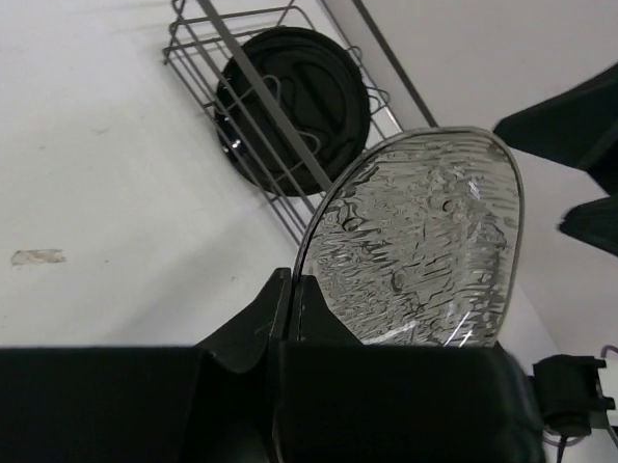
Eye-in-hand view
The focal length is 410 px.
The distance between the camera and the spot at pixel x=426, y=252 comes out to 19.8 centimeters.
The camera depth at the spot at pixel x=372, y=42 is 70.0 centimeters.
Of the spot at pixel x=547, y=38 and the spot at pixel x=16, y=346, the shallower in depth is the spot at pixel x=16, y=346.
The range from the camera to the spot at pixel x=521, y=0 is 57.4 centimeters.
